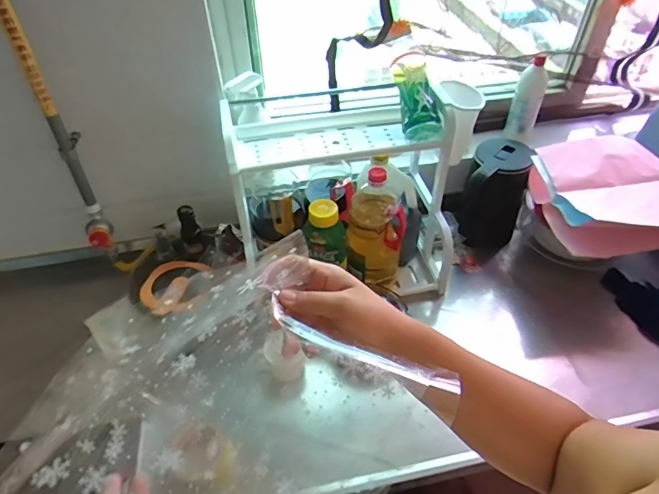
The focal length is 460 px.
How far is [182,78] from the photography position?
2.707 feet

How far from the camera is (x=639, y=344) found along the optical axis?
2.920 feet

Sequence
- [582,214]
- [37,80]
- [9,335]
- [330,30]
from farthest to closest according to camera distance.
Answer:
[9,335]
[330,30]
[582,214]
[37,80]

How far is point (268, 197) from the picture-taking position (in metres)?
0.866

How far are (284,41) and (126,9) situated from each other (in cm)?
33.5

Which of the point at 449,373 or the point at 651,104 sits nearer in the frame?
the point at 449,373

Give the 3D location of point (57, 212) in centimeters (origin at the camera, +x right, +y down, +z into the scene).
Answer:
(-55.1, -6.9, 93.2)

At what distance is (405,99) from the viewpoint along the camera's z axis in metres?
0.786

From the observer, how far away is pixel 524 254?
0.999 metres

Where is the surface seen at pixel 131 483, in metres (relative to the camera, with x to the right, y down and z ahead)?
(-0.198, 0.237, 0.462)

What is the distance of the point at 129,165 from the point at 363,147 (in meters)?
0.492

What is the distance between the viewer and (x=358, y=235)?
849 millimetres

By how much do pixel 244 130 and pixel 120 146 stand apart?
27.7cm

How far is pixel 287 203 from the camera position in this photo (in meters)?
0.866

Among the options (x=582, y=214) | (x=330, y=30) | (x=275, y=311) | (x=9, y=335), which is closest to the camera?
(x=275, y=311)

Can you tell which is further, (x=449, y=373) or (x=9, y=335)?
(x=9, y=335)

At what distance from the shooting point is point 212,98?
827 millimetres

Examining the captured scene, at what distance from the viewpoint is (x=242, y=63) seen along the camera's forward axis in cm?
89.4

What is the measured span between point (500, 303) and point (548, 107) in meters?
0.522

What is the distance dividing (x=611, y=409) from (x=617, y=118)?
28.53 inches

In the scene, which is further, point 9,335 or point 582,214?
point 9,335

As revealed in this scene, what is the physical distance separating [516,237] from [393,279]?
0.303 m

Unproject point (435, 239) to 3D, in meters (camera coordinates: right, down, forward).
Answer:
(0.227, -0.017, 0.988)
